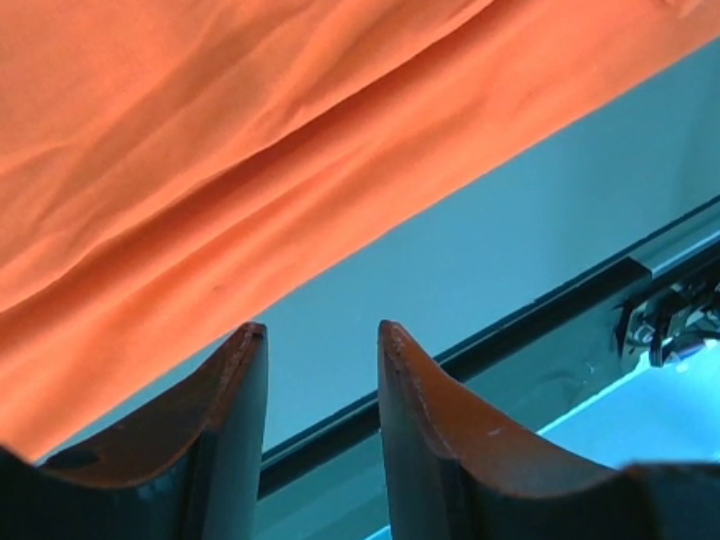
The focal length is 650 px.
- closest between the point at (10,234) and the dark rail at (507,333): The point at (10,234).
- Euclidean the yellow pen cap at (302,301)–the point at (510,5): Yellow pen cap not found.
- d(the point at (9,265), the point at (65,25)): 3 inches.
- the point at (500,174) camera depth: 11 inches.
